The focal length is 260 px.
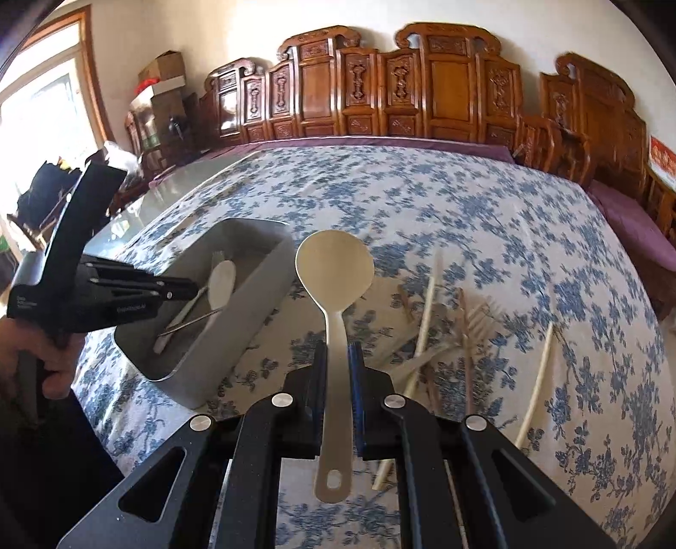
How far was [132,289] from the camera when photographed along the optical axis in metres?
0.147

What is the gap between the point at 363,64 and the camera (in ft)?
3.373

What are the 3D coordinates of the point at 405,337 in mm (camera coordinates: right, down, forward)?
(58, 54, 217)

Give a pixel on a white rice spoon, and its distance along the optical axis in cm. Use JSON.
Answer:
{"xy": [335, 270], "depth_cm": 17.6}

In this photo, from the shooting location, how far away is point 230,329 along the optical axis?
0.204m

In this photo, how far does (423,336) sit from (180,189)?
776 mm

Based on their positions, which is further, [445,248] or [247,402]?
[445,248]

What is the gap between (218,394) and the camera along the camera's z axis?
195mm

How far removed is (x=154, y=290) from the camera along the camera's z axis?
16.8cm

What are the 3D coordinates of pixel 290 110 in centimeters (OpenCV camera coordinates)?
(-27.9, -96.8, 131.8)

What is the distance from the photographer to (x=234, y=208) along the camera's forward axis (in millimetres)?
464

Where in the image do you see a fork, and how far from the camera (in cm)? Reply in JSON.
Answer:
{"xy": [476, 322], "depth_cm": 21.8}

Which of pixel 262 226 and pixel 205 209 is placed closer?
pixel 262 226

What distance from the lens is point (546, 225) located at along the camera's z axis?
318mm

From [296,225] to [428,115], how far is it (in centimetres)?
107.5

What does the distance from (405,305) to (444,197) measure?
246 millimetres

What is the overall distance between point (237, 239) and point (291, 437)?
0.300 metres

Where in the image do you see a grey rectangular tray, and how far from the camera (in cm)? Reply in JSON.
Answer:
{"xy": [271, 270], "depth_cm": 24.4}

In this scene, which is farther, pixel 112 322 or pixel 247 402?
pixel 247 402

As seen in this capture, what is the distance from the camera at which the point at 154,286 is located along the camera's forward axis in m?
0.171
